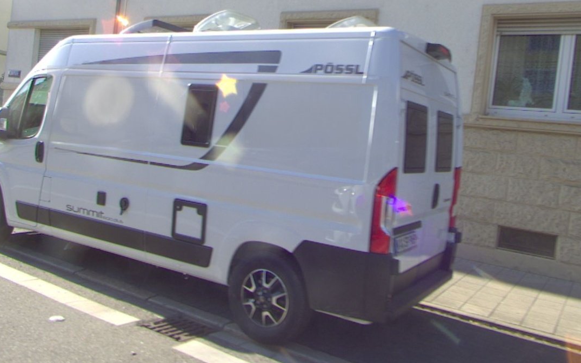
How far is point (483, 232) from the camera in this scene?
26.2ft

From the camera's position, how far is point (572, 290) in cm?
692

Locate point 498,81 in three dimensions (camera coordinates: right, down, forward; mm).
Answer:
(3225, -1503, 8232)

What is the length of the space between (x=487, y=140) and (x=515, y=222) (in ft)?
3.99

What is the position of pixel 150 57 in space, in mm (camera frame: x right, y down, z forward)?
(-1328, -1133, 5003)

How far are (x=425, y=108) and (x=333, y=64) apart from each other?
80 centimetres

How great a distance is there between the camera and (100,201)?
5145 millimetres

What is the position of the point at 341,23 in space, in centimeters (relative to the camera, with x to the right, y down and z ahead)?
(45, -134, 464)

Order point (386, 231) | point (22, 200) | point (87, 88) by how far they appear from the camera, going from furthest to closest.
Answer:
point (22, 200), point (87, 88), point (386, 231)

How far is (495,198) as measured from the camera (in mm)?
7888

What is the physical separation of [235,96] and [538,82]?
5.61m

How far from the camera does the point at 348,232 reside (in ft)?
12.8

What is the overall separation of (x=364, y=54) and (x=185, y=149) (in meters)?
1.78

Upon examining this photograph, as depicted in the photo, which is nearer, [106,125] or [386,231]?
[386,231]

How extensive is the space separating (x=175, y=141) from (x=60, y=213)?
1733mm

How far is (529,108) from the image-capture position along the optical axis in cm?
779

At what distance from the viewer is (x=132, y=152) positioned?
197 inches

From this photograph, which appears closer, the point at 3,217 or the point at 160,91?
the point at 160,91

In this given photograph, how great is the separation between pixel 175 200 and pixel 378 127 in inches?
78.4

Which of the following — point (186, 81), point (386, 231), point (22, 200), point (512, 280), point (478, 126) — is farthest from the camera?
point (478, 126)

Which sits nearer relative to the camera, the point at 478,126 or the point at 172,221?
the point at 172,221

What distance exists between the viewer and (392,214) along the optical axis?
150 inches

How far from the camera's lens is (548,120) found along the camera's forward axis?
767cm
